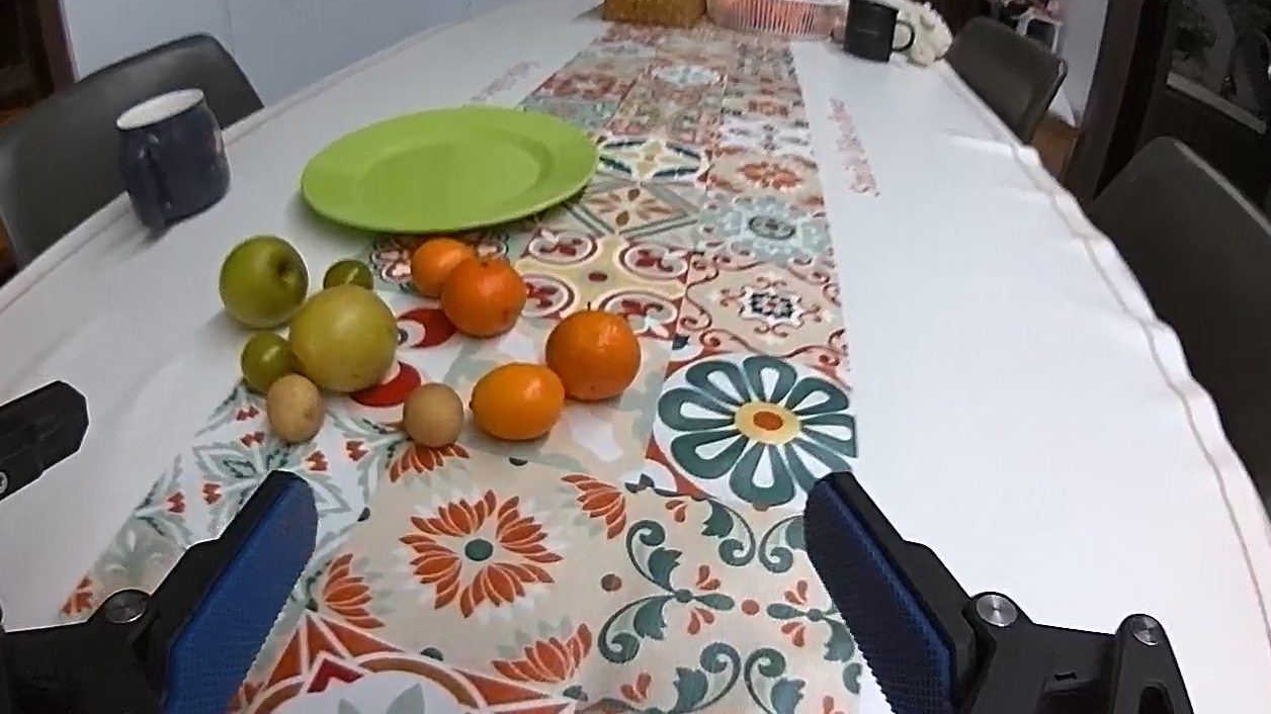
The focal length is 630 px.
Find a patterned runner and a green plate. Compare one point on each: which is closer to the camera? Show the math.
Patterned runner: pixel (559, 673), depth ≈ 17.4 cm
Green plate: pixel (440, 170), depth ≈ 46.7 cm
Depths: 17.4 < 46.7
Closer: patterned runner
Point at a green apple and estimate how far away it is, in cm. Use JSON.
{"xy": [260, 275], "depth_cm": 29.3}
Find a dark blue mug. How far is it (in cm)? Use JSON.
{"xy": [171, 143], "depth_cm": 39.0}
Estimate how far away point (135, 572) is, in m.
0.19
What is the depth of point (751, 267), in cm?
36.6
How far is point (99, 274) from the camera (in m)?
0.37
